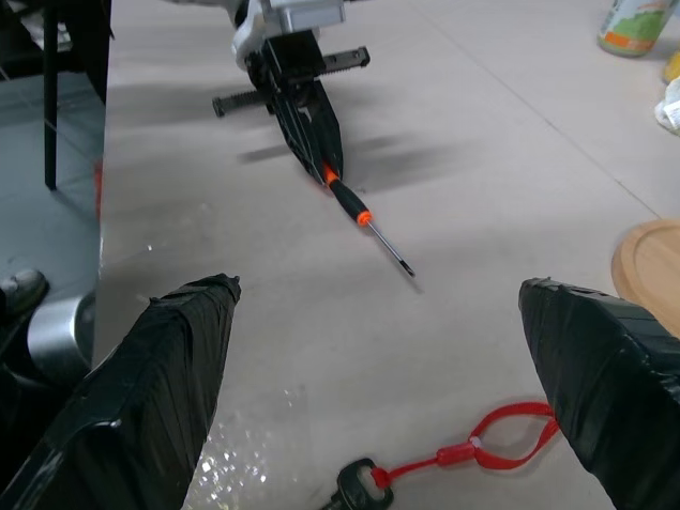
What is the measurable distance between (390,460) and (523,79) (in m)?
0.413

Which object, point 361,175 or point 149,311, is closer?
point 149,311

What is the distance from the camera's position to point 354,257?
0.266 meters

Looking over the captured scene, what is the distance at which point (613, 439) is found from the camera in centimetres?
6.7

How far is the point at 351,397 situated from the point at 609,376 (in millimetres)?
153

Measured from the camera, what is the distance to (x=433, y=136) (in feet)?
1.186

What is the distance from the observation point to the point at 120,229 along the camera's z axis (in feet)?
0.904

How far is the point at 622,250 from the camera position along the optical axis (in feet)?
0.907

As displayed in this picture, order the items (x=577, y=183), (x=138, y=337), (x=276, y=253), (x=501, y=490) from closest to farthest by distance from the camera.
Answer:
1. (x=138, y=337)
2. (x=501, y=490)
3. (x=276, y=253)
4. (x=577, y=183)

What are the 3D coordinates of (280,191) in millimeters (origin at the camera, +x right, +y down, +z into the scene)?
(-43, -46, 303)

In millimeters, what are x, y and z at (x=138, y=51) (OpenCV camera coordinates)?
(-215, -218, 442)

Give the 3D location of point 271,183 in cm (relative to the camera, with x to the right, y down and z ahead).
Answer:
(-5.1, -5.3, 30.9)

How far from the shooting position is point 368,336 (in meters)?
0.230

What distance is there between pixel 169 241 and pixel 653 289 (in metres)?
0.302

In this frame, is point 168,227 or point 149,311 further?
point 168,227

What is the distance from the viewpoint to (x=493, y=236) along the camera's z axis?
0.941ft

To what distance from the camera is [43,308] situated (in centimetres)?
36.0

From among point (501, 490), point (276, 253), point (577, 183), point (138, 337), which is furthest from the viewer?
point (577, 183)

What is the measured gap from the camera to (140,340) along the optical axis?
2.64 inches

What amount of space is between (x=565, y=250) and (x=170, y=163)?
293mm

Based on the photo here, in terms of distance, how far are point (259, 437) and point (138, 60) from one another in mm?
408

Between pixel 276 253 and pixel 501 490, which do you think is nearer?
pixel 501 490

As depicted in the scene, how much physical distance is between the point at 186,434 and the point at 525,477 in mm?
171
